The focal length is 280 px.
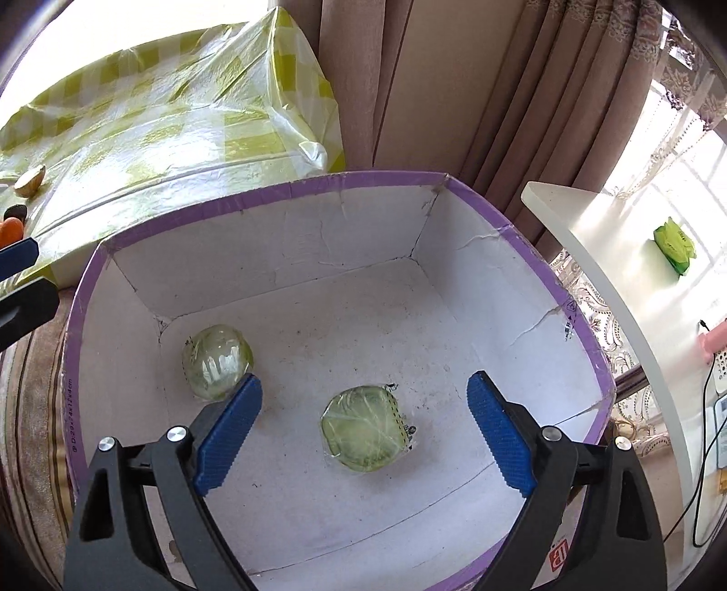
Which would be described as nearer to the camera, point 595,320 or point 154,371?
point 154,371

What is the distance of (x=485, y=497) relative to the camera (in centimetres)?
18.3

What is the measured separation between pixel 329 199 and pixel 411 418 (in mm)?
192

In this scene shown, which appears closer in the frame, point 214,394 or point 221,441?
point 221,441

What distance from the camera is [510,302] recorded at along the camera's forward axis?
22.3 centimetres

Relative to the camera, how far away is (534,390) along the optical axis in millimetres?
207

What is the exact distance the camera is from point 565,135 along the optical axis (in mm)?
395

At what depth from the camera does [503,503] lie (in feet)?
0.59

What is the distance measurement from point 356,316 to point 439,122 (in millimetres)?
583

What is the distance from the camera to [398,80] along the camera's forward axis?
447 millimetres

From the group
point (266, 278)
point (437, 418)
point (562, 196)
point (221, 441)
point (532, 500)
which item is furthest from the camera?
point (562, 196)

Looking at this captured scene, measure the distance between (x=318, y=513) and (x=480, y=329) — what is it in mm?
219

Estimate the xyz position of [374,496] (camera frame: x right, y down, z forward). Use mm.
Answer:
(7, 150, 178)

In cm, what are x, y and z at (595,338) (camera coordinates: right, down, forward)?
(16.8, 2.7, 15.3)

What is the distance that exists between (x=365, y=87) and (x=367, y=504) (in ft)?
1.74

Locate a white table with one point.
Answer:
[614, 254]

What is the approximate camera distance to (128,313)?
0.535 ft

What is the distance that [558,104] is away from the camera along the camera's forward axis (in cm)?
38.3
